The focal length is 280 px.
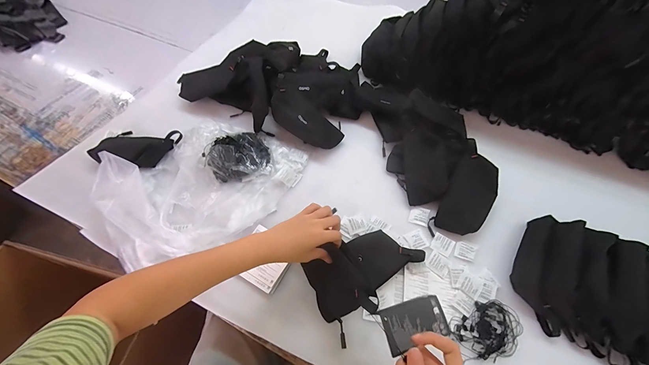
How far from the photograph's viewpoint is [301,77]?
718mm

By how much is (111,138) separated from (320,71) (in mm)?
571

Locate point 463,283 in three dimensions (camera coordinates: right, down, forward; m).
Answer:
(0.264, 0.191, 0.533)

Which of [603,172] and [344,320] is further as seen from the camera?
[603,172]

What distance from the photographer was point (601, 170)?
0.682 meters

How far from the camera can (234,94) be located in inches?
30.21

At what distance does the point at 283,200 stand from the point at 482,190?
0.431 meters

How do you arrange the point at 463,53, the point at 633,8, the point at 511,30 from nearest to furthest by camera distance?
the point at 633,8 < the point at 511,30 < the point at 463,53

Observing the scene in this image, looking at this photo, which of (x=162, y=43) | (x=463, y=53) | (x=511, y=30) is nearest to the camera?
(x=511, y=30)

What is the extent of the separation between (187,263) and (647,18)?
84.4 cm

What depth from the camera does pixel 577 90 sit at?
0.630 m

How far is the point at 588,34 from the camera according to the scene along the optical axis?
1.718ft

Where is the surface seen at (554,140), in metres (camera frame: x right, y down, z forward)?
(0.588, -0.107, 0.719)

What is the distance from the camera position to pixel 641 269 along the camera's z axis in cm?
46.6

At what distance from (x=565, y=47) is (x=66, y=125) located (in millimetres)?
1219

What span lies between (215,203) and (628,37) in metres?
0.825

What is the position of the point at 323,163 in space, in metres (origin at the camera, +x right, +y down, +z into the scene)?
(-0.001, -0.046, 0.690)

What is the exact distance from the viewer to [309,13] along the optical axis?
1121 mm

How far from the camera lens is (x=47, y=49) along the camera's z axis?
1015mm

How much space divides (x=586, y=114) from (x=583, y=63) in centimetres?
14.1

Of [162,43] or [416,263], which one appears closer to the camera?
[416,263]

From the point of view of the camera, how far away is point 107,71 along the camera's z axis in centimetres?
92.5
